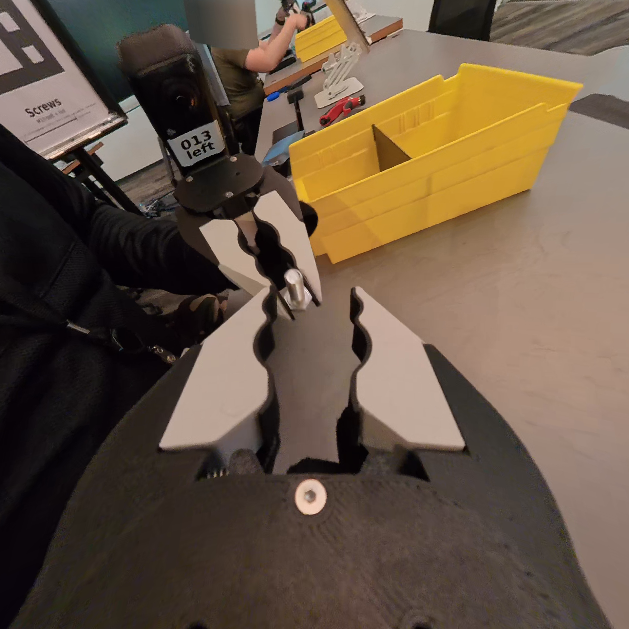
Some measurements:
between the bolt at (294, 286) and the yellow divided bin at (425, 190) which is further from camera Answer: The yellow divided bin.
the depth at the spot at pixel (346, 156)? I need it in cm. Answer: Roughly 44.3 cm.
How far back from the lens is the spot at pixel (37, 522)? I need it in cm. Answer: Roughly 17.5 cm.
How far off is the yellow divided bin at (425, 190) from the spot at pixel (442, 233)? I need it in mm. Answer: Roughly 63 mm.
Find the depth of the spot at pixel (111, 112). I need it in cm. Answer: Roughly 53.7 cm.
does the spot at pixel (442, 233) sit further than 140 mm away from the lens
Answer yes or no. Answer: Yes.
